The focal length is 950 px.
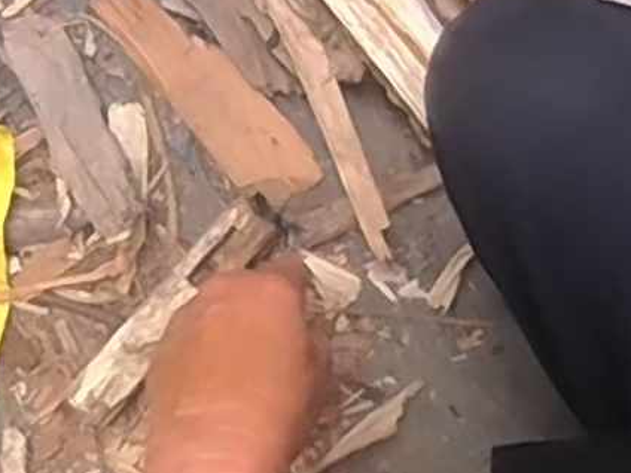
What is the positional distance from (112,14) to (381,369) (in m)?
0.36

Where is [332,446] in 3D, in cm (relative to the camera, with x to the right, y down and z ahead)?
(1.1, 15.2, 72.9)

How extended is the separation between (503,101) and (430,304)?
371mm

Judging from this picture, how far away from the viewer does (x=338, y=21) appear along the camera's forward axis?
2.346 feet

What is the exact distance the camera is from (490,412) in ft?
2.40

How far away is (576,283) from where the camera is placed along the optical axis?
15.29 inches

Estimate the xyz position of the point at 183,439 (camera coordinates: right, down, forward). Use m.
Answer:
(-0.045, 0.067, 0.333)

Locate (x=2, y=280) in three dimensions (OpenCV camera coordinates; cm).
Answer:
(-24.9, 3.3, 76.0)

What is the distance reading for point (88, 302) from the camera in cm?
75.8

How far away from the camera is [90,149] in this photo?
0.73 meters

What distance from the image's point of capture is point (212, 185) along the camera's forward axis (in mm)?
764

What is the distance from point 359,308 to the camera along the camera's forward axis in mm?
747

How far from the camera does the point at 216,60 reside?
77.4cm

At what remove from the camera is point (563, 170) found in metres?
0.38

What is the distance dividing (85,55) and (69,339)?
23.7 centimetres

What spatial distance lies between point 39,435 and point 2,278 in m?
0.12
